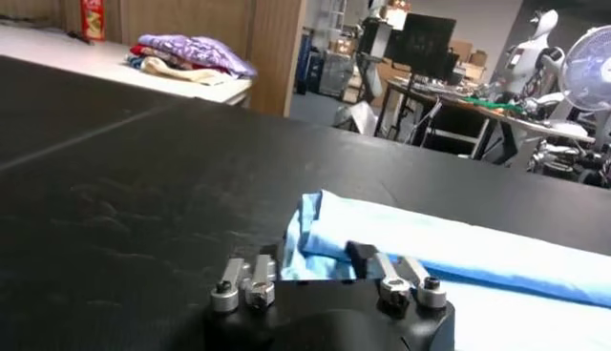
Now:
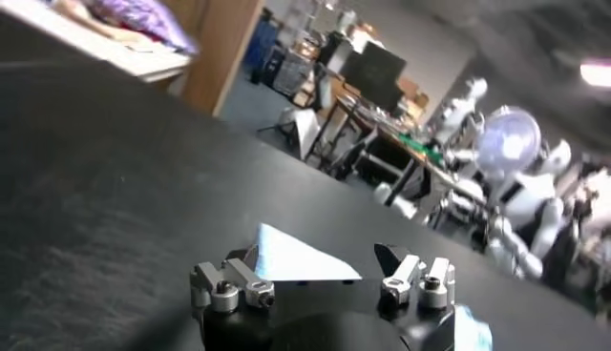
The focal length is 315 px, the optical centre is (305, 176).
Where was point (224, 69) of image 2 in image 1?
[283, 80]
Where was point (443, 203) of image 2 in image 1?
[537, 157]
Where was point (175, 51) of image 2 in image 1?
[238, 77]
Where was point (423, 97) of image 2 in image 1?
[480, 55]
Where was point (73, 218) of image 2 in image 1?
[232, 209]
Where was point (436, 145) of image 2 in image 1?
[511, 97]
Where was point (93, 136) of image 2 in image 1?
[215, 152]
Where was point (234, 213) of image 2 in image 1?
[347, 188]
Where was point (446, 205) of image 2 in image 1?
[541, 158]
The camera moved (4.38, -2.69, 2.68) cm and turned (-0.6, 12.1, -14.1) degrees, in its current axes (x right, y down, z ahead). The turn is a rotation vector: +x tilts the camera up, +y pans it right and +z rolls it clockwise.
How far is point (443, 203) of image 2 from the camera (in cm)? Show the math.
Same point in image 1: (537, 157)
Lens distortion: small
Without the rotation = (537, 157) rotated by (0.6, -12.1, 14.1) degrees = (446, 199)
Disparity in y = 199 - 203 = -4 px, too small to triangulate
Depth ≈ 204.6 cm
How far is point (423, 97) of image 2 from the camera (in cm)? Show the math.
Same point in image 1: (480, 55)
Lens distortion: small
Without the rotation = (480, 55) rotated by (0.6, -12.1, 14.1) degrees = (423, 97)
Disparity in x = 423 - 423 = 0 px, too small to triangulate
Depth ≈ 637.2 cm
